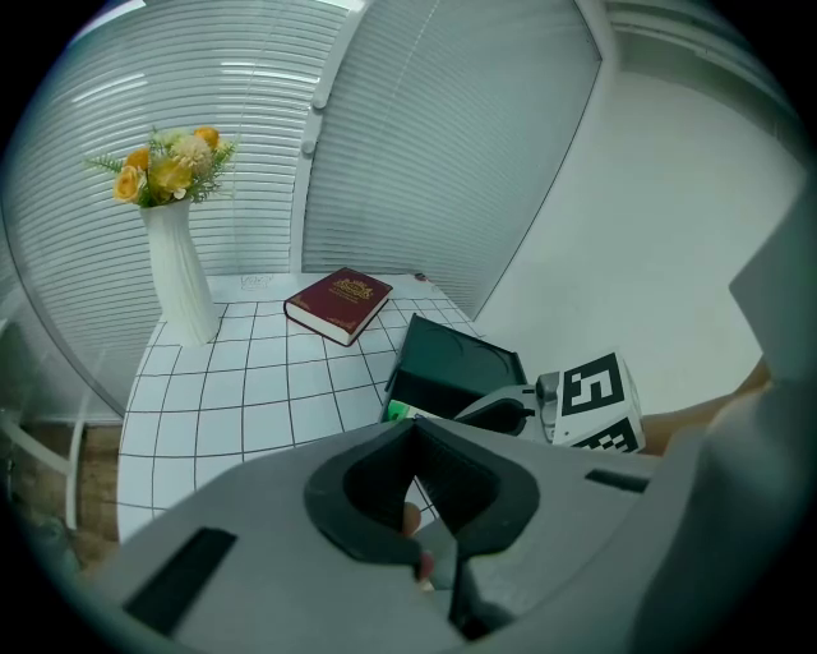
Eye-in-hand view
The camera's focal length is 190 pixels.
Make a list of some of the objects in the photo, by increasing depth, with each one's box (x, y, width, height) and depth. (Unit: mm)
dark green box: [382, 314, 145, 106]; 296 mm
dark red book: [285, 268, 107, 78]; 383 mm

